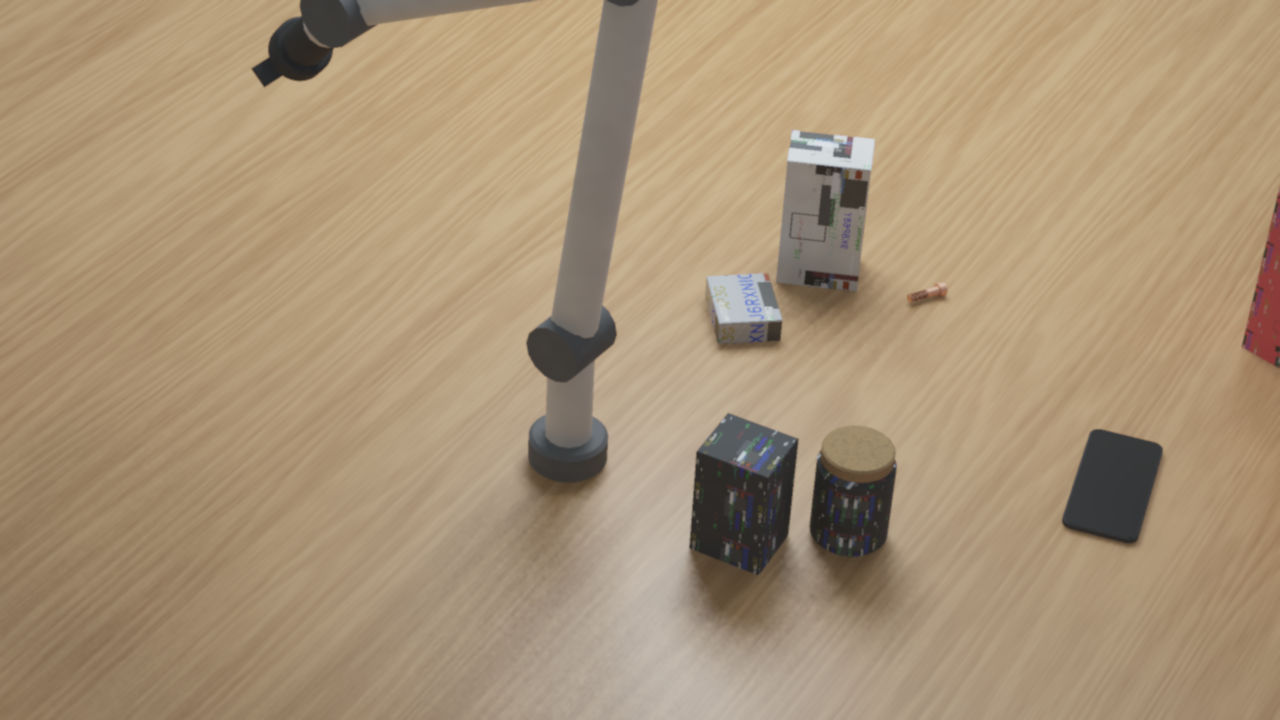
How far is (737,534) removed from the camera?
2505 millimetres

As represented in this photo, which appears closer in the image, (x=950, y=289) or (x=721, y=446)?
(x=721, y=446)

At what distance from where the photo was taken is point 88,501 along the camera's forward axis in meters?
2.565

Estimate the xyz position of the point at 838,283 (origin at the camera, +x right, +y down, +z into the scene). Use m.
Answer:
(0.219, -0.084, 2.884)

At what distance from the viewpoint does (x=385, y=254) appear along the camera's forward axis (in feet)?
9.531

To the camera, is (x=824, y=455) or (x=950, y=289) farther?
(x=950, y=289)

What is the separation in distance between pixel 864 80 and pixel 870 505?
877 millimetres

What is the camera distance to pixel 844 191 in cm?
280.8

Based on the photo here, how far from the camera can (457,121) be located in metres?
3.120

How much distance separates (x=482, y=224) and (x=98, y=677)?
31.24 inches

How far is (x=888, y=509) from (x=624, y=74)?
522mm

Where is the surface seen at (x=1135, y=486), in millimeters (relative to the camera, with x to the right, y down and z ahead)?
(500, 128, 2638)

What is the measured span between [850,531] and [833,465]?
0.076 metres

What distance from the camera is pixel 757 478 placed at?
8.043ft

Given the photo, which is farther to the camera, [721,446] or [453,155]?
[453,155]

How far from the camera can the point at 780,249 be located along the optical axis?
2.866 m

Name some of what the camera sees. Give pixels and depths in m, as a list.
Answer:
- jar [853,491]: 2.490 m
- phone [1113,486]: 2.637 m

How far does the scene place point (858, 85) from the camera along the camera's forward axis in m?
3.222
